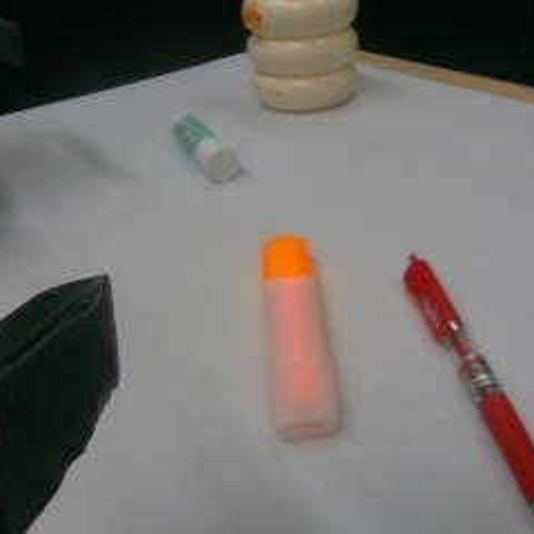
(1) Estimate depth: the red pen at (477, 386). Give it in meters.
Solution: 0.185 m
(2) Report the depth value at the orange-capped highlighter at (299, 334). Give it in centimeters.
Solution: 20.3 cm
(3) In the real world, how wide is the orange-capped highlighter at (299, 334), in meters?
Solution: 0.027 m
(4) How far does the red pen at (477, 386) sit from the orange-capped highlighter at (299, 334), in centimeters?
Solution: 7.3 cm
